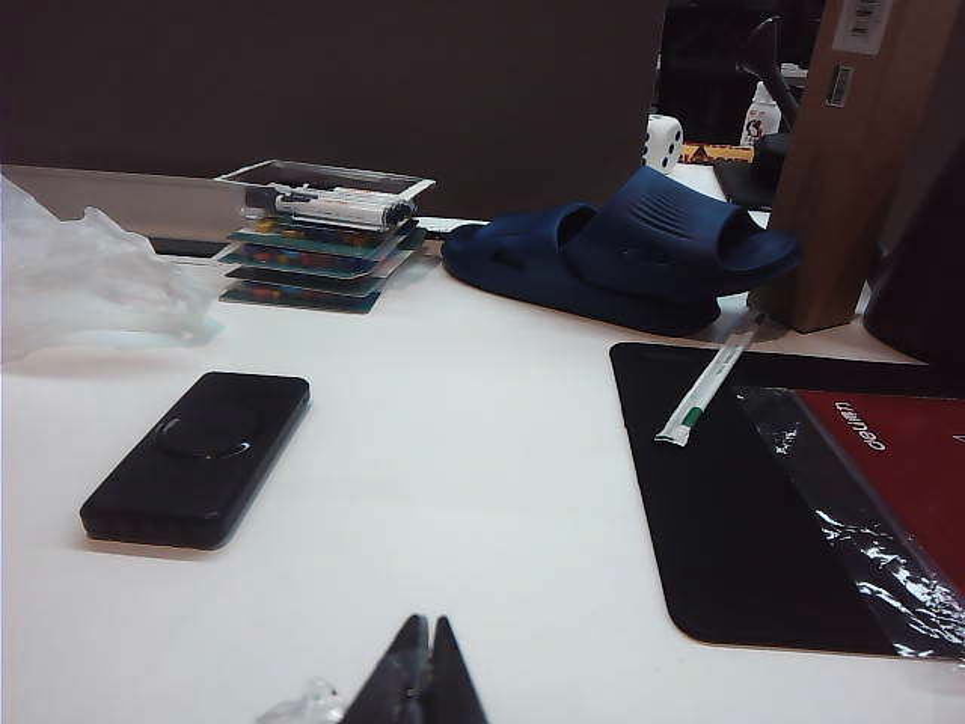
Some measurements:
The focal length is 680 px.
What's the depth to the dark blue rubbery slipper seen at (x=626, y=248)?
55.7 cm or so.
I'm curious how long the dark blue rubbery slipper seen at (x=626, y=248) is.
It comes to about 13.9 cm.
